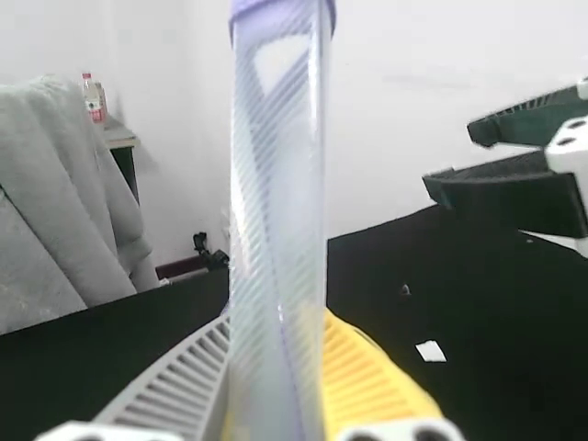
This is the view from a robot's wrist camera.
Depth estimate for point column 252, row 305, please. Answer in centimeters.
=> 13.2
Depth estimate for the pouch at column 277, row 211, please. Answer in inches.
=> 5.2
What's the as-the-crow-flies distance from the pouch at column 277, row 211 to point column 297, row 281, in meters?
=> 0.023
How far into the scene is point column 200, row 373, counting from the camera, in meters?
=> 0.125
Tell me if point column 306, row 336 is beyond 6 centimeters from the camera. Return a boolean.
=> True
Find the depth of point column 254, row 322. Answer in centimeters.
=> 13.2
